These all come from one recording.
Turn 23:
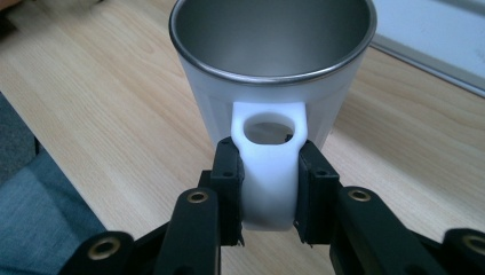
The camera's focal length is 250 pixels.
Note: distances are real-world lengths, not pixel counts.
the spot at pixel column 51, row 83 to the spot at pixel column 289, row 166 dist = 25.5 cm
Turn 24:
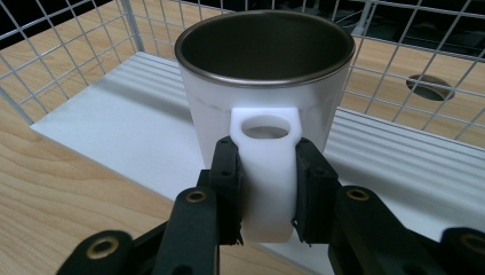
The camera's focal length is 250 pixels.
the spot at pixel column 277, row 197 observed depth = 8.1 cm
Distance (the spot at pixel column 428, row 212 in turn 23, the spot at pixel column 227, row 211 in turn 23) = 15.0 cm
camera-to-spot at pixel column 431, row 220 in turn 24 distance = 16.9 cm
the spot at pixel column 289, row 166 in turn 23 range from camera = 8.1 cm
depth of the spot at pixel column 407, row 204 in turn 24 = 17.7 cm
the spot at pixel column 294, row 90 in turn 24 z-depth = 9.2 cm
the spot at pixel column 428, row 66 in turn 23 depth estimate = 20.6 cm
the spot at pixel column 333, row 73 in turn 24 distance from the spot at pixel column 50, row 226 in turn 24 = 22.0 cm
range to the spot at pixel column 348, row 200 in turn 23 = 6.6 cm
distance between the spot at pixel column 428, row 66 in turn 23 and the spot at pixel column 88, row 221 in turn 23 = 36.6 cm
